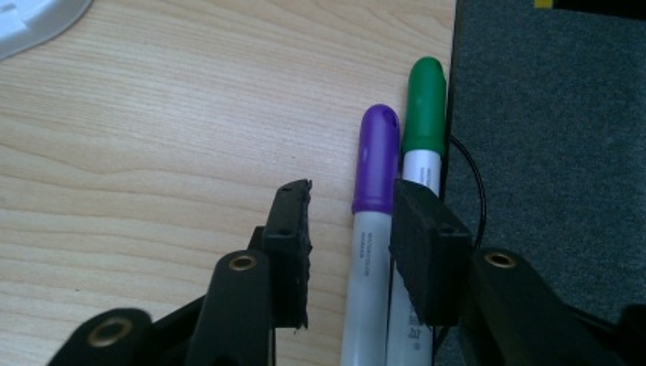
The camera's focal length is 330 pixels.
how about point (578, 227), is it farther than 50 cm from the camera Yes
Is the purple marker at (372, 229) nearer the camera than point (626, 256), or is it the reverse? The purple marker at (372, 229) is closer.
